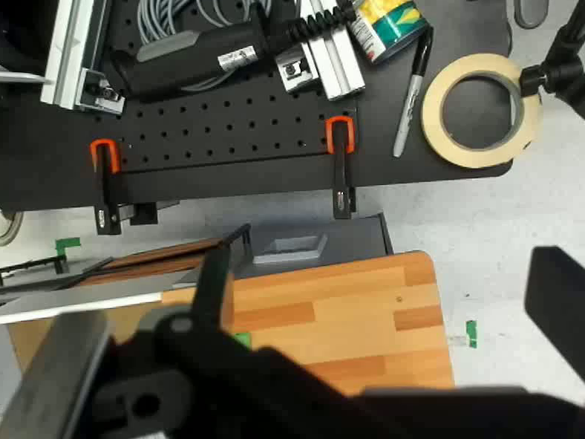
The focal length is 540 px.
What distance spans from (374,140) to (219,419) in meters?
0.50

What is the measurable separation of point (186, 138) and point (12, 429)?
53.1cm

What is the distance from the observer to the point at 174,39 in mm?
549

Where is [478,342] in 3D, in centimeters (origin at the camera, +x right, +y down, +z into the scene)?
(45.6, 30.2, 133.9)

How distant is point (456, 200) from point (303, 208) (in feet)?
1.20

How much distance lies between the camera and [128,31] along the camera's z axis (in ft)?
1.95

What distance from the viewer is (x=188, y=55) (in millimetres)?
545

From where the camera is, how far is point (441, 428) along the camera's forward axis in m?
0.09

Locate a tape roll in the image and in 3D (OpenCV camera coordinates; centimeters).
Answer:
(439, 111), at (14.5, -10.6, 53.5)

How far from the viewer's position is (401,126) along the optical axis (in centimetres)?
55.1

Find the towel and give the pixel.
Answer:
(242,339)

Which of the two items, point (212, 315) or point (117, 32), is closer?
point (212, 315)

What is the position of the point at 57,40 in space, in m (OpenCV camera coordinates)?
(-0.246, -0.188, 0.569)

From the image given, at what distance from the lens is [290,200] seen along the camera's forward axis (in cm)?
134.7

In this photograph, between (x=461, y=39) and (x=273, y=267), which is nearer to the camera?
(x=461, y=39)

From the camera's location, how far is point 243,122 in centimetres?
58.1

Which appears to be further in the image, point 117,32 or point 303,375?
point 117,32

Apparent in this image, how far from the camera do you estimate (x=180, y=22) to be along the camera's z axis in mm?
583

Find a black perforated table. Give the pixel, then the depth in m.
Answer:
(234,127), 0.584 m

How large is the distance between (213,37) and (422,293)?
1.372 ft
